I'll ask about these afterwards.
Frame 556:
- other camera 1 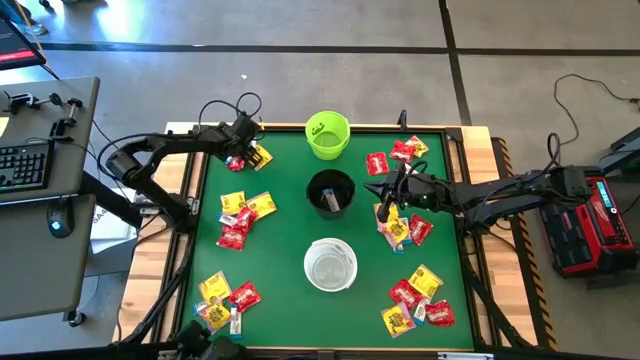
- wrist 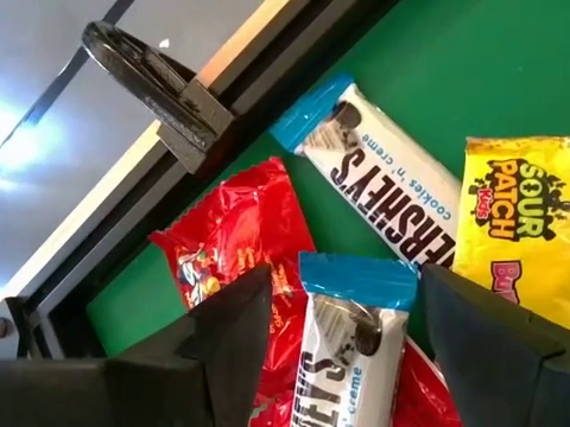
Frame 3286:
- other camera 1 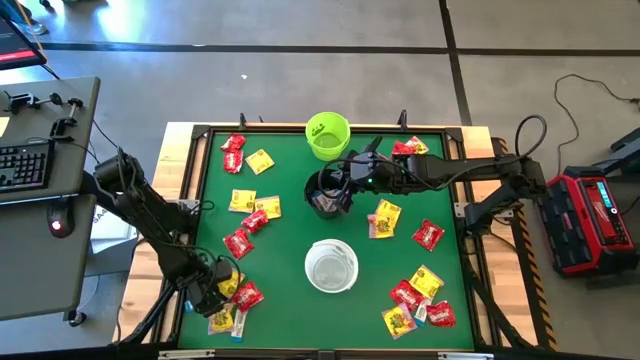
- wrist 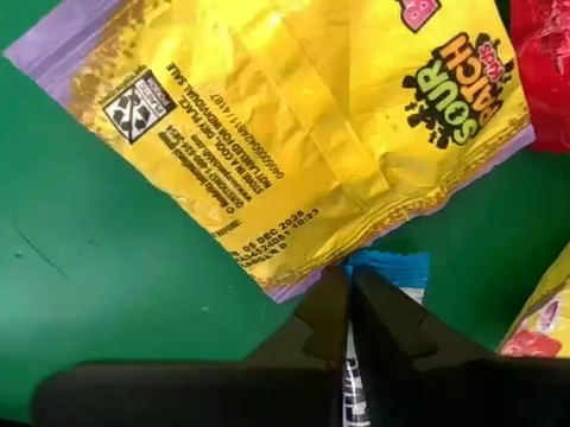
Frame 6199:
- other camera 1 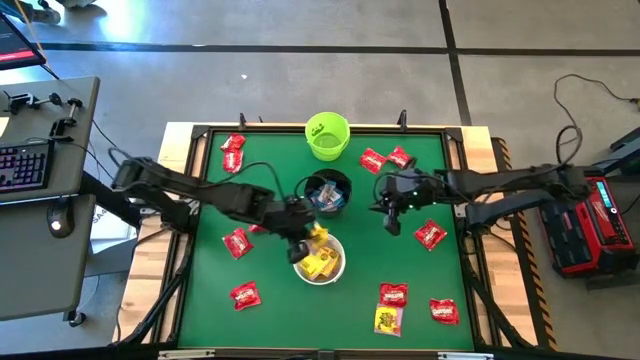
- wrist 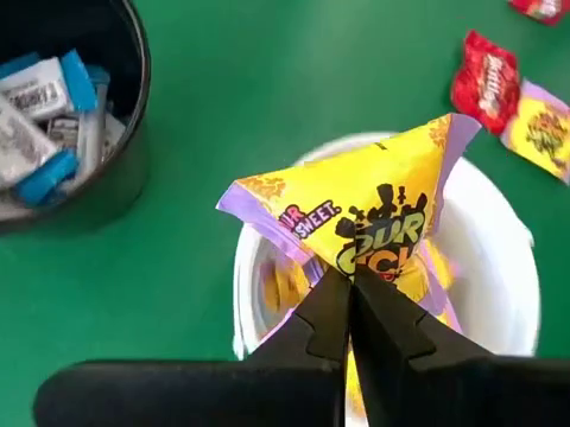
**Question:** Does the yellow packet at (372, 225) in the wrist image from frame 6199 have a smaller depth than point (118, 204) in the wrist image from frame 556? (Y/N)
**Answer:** Y.

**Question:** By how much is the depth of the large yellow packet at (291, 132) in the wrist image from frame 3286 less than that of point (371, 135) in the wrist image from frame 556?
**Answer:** 45 mm.

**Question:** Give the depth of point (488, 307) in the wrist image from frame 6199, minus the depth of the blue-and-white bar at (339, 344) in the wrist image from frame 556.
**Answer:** 92 mm.

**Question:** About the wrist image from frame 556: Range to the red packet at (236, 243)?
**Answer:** 142 mm.

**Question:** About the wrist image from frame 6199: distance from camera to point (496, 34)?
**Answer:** 362 mm.

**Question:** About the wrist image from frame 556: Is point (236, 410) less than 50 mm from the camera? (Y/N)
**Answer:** N.

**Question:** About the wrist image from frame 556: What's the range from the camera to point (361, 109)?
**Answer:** 130 mm.

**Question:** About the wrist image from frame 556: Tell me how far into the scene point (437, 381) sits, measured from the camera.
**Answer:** 110 mm.

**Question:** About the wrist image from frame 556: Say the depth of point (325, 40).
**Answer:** 134 mm.

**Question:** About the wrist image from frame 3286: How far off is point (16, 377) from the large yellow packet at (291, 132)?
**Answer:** 106 mm.

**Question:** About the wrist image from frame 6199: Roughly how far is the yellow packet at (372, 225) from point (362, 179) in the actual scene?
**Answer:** 13 mm.

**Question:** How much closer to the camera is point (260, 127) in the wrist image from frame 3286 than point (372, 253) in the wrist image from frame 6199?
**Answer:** 24 mm.

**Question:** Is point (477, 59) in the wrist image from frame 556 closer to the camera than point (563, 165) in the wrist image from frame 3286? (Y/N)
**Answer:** N.

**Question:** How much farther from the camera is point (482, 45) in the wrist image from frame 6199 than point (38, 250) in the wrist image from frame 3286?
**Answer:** 244 mm.

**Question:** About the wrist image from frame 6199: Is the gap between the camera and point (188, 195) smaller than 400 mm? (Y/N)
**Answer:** Y.

